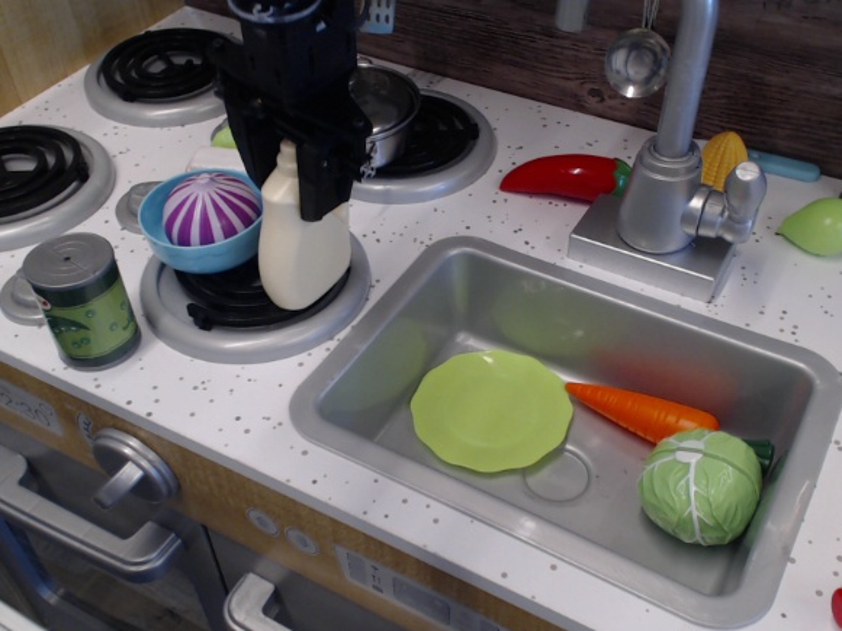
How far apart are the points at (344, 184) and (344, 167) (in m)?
0.037
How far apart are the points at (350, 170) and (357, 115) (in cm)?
2.6
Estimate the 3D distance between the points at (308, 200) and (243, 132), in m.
0.047
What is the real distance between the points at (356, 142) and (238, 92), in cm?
7.1
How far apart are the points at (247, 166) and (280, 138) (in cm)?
2.3
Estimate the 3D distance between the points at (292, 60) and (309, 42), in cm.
1.1
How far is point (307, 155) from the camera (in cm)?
40.8
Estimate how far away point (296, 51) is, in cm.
38.0
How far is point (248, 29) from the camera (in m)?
0.379
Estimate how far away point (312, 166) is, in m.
0.410
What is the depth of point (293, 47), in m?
0.377
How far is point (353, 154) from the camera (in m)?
0.403
